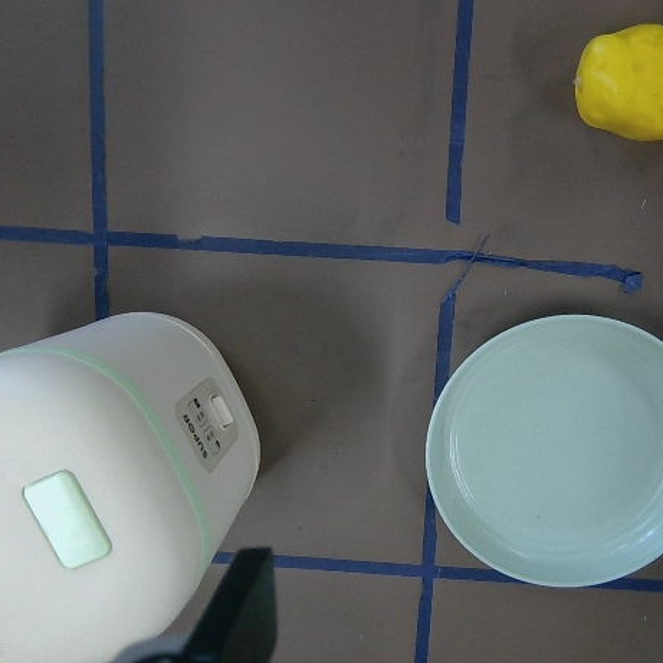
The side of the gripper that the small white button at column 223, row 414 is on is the left.
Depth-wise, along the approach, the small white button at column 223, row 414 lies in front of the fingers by 10 inches.
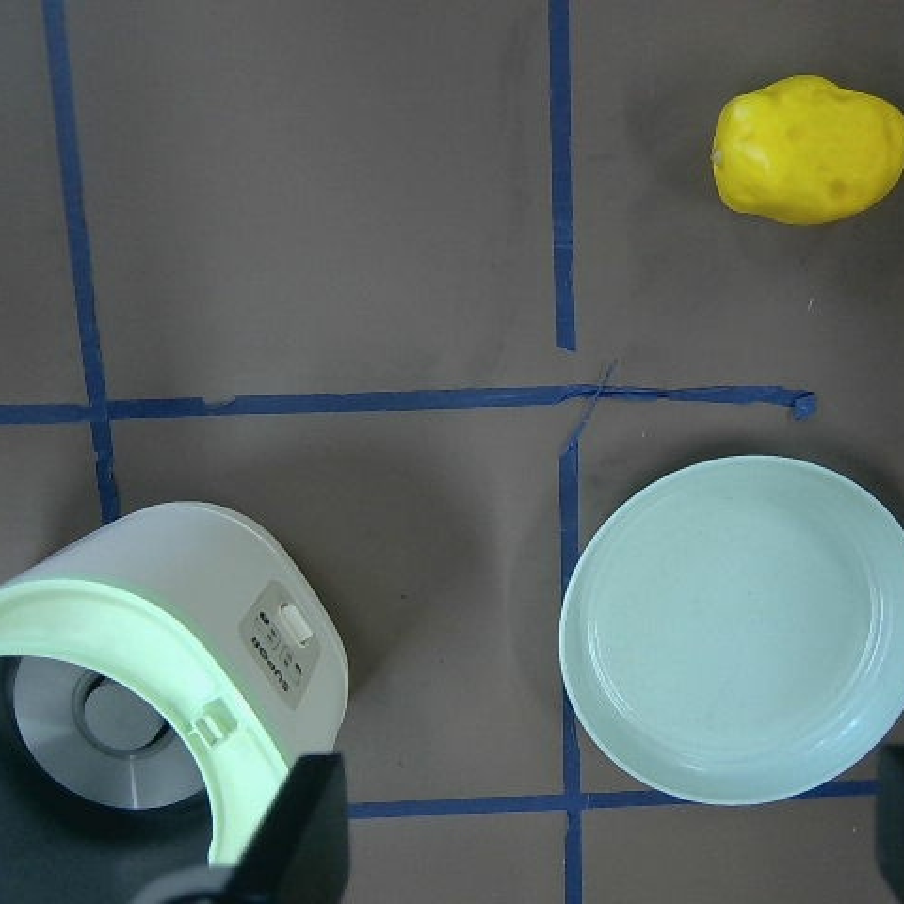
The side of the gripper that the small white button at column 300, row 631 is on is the left.
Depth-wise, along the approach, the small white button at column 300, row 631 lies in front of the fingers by 10 inches.
